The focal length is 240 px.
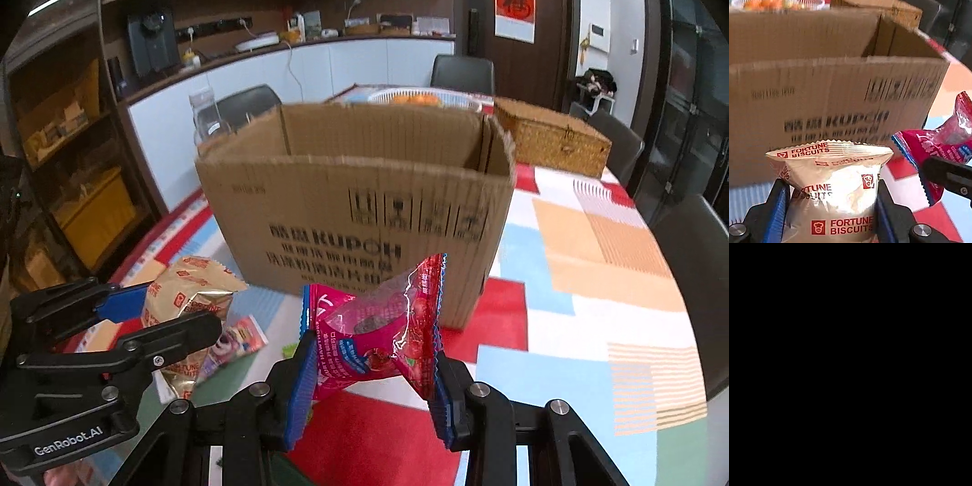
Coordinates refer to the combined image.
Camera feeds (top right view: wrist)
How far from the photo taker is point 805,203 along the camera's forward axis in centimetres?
9.9

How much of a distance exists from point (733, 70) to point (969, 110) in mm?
174

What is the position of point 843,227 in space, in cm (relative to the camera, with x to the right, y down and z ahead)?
(-0.2, 4.6, 9.6)

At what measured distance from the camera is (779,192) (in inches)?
3.96

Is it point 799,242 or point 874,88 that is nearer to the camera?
point 799,242

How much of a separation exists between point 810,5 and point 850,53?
1.345 feet

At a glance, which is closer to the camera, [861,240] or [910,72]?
[861,240]

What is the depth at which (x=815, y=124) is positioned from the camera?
8.30 inches

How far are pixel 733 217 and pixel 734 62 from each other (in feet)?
0.637

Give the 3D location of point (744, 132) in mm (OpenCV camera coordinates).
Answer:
(-89, 9, 187)

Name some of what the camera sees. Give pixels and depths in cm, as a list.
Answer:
- open cardboard box (821,90): 18.6 cm

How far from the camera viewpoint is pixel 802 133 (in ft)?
0.696

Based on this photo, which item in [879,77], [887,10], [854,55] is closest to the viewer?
[879,77]

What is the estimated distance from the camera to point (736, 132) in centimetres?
18.3

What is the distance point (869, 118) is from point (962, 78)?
0.437 metres

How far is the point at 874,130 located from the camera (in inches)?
9.79

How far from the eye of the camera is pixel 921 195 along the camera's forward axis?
0.922 feet

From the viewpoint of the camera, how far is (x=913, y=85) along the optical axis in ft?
0.724
